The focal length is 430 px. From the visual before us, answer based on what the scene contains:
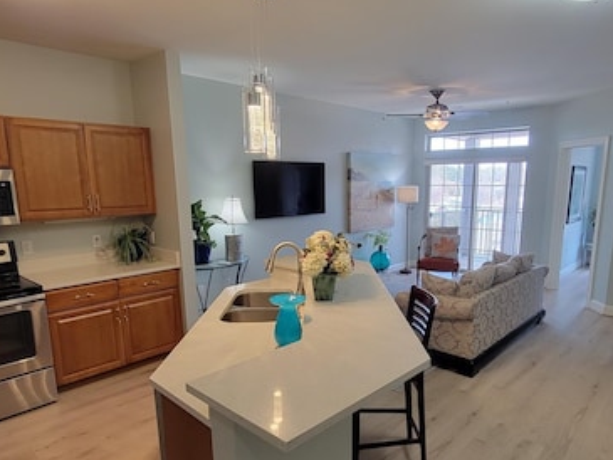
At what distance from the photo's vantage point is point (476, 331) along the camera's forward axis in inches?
134

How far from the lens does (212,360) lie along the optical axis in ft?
5.93

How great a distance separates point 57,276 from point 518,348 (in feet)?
13.6

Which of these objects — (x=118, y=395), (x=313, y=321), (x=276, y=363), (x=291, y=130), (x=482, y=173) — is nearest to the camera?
(x=276, y=363)

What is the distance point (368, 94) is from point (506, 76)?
1.76 metres

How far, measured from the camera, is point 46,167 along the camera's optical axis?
3530mm

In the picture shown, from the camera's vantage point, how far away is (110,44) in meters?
3.59

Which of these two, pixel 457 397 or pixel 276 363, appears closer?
pixel 276 363

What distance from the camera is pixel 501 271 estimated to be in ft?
12.7

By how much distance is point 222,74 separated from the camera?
459 centimetres

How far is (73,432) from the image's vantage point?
2.90 meters

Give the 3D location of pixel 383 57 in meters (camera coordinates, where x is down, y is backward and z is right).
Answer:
(-1.47, -3.79, 0.70)

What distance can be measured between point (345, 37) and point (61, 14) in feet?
6.09

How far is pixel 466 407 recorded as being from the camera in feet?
9.73

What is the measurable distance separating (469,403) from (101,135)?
364 centimetres

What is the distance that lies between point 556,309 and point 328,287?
4.21 meters

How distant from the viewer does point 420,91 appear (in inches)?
205

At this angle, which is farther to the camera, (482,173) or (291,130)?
(482,173)

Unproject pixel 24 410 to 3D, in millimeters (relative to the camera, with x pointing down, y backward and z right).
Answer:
(1310, -3168, -1992)

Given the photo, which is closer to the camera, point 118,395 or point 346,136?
point 118,395

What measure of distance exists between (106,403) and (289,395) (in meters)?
2.54

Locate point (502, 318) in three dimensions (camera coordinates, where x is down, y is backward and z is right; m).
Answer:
(0.84, -3.79, 1.86)

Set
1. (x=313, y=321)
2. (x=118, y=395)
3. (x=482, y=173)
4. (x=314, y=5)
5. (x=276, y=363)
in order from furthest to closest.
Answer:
(x=482, y=173), (x=118, y=395), (x=314, y=5), (x=313, y=321), (x=276, y=363)
